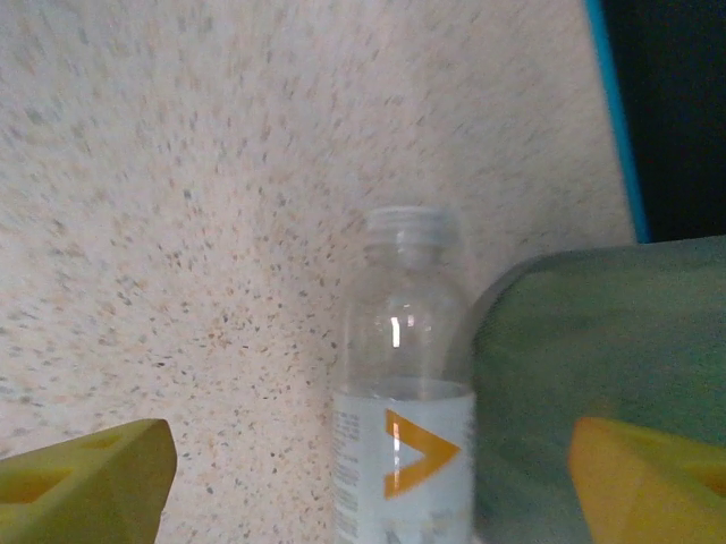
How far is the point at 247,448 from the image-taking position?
214 millimetres

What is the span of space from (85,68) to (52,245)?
74 mm

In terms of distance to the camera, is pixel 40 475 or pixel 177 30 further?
pixel 177 30

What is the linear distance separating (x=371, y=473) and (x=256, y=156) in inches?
6.00

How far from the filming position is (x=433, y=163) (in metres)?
0.260

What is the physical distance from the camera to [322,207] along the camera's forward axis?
230 mm

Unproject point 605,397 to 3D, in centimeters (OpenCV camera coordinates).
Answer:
(9.3, 4.7, 17.1)

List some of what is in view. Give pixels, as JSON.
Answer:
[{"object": "clear plastic bottle", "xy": [403, 455]}]

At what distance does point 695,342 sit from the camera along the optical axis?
0.500ft

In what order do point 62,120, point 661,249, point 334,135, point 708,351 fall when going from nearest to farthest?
point 708,351, point 62,120, point 661,249, point 334,135

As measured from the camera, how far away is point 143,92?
19.1cm

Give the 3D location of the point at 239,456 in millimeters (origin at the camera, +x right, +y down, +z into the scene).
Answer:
(-60, 87, 213)

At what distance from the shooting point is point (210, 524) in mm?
207

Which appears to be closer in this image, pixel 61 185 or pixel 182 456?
pixel 61 185

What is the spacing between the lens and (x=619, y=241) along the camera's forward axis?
0.339 metres

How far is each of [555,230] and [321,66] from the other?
0.622ft

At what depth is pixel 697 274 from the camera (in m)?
0.170

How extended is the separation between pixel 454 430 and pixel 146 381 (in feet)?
0.444
